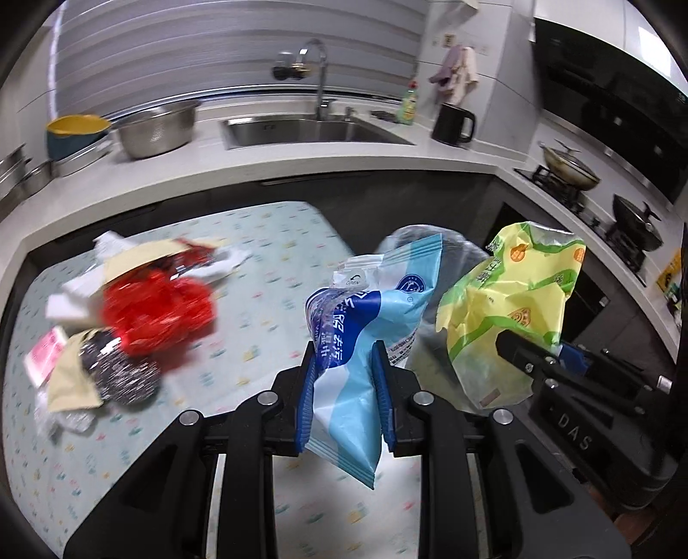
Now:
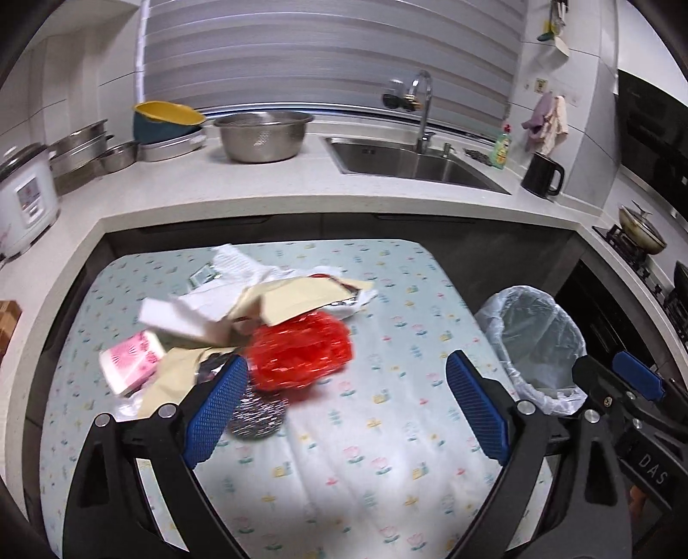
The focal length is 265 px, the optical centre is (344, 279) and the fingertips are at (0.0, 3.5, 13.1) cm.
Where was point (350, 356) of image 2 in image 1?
[211, 314]
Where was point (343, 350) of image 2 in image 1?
[203, 309]
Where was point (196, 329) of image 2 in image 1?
[83, 311]
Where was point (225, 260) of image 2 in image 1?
[105, 247]
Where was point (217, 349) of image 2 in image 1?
[101, 328]
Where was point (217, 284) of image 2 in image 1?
[94, 267]
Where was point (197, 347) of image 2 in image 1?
[87, 329]
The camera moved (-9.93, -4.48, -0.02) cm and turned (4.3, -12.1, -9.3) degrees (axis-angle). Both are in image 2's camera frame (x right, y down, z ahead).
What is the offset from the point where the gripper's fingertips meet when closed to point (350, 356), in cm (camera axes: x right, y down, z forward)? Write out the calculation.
In image 1: (211, 314)
Lens distortion: too large to triangulate
Depth: about 27.3 cm
Right of the camera: about 0.6 cm
Down from the camera: about 8.2 cm
From the fingertips = (right, down, depth) - fingertips = (0.6, 8.2, 27.3) - (0.0, 3.5, 13.1) = (0.6, 4.7, 14.2) cm
Between the fingers? no
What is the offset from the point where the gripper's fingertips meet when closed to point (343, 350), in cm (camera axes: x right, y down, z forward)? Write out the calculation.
In image 1: (203, 309)
Lens distortion: too large to triangulate
Depth: about 26.2 cm
Right of the camera: about -0.2 cm
Down from the camera: about 7.2 cm
From the fingertips = (right, down, depth) - fingertips = (-0.2, 7.2, 26.2) - (0.0, 3.5, 13.1) = (-0.2, 3.7, 13.1) cm
Between the fingers? no
